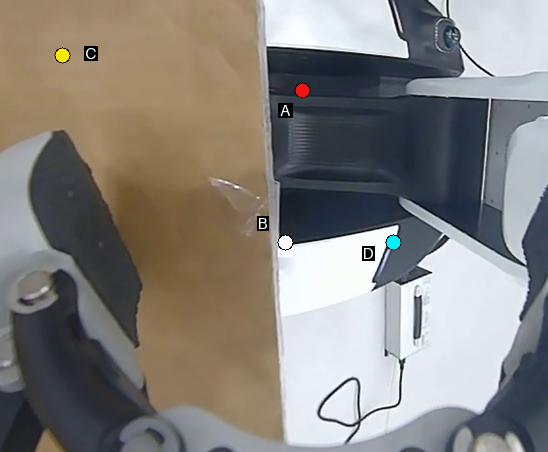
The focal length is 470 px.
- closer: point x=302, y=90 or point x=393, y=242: point x=302, y=90
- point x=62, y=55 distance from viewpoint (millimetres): 127
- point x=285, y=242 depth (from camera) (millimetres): 671
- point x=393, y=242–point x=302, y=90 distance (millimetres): 342
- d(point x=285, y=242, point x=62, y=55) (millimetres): 554
